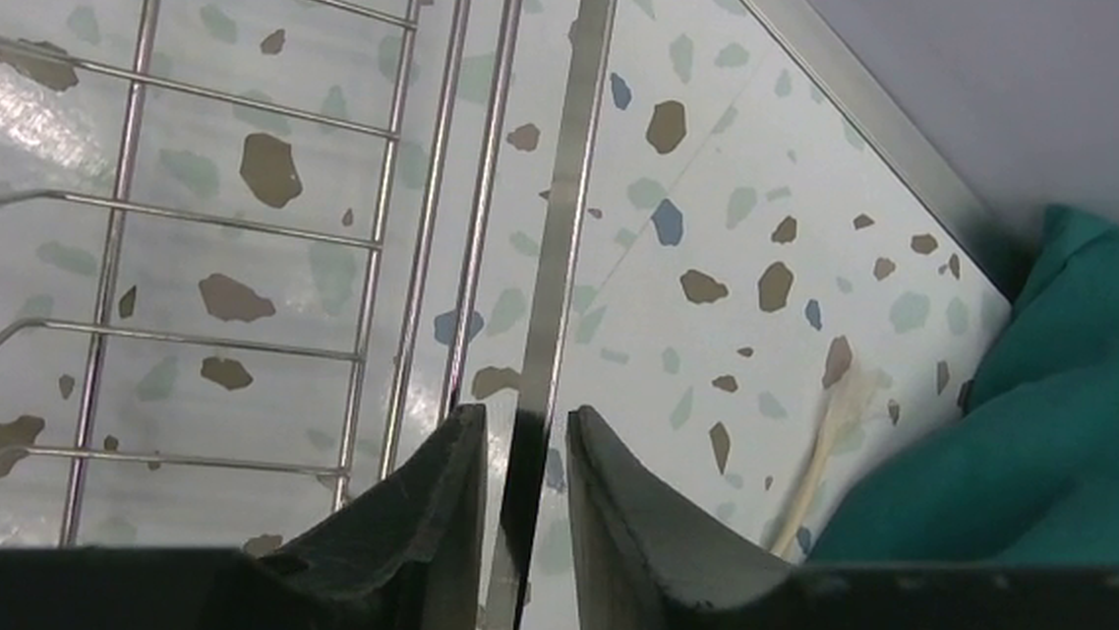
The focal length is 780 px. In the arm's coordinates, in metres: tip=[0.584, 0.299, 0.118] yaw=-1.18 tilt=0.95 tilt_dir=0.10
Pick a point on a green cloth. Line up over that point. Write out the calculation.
Green cloth: pixel (1033, 479)
Where the gripper would land: (413, 392)
Error right in the picture ≈ 0.209 m
Error up in the picture ≈ -0.032 m
Picture right, in the arm's axes = (cos(yaw), sin(yaw)) = (cos(-1.18), sin(-1.18)) = (0.381, -0.925)
Picture up, in the arm's axes = (-sin(yaw), cos(yaw)) = (0.925, 0.381)
Move = error right · picture right + error up · picture up = 0.209 · (0.381, -0.925) + (-0.032) · (0.925, 0.381) = (0.050, -0.206) m
Goal = tip + move = (0.584, 0.299) + (0.050, -0.206) = (0.634, 0.093) m
Distance to move = √(0.050² + (-0.206)²) = 0.212 m
Lined up already (within 0.02 m)? 0.212 ≥ 0.02, so no
